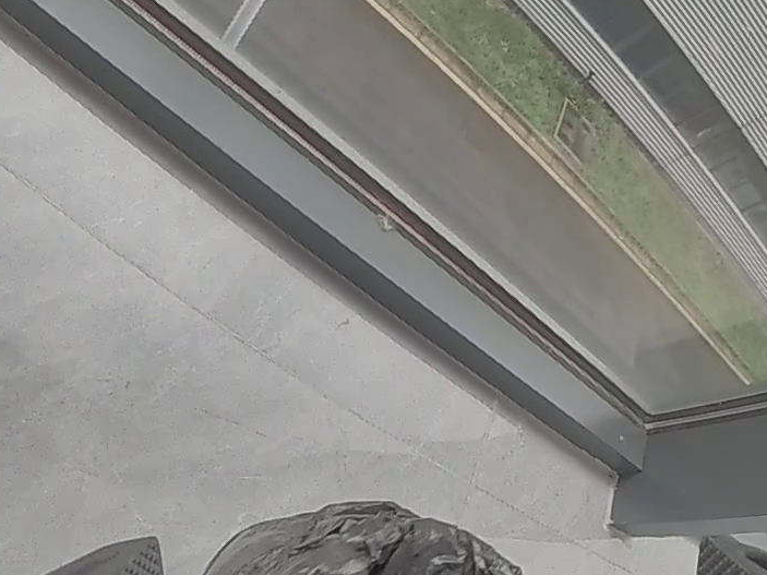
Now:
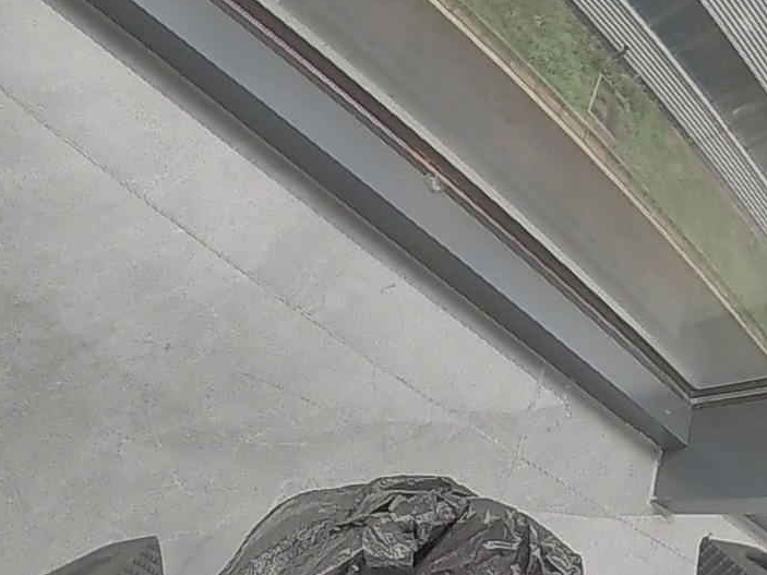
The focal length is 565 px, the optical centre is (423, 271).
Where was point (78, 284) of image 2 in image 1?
[40, 325]
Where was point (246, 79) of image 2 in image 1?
[202, 124]
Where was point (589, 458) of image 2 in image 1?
[545, 485]
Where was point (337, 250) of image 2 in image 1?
[292, 289]
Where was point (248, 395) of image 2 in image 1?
[206, 431]
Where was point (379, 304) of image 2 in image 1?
[333, 341]
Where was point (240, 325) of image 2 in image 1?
[198, 364]
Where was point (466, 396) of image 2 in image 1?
[420, 428]
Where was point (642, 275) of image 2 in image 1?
[591, 307]
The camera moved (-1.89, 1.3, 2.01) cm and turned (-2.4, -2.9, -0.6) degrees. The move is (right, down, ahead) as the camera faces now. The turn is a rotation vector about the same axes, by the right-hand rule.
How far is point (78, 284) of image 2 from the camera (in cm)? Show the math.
In image 1: (40, 325)
Lens distortion: too large to triangulate
Estimated depth ~ 39.6 cm
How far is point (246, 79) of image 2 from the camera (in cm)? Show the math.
In image 1: (202, 124)
Lens distortion: too large to triangulate
Estimated depth ~ 47.8 cm
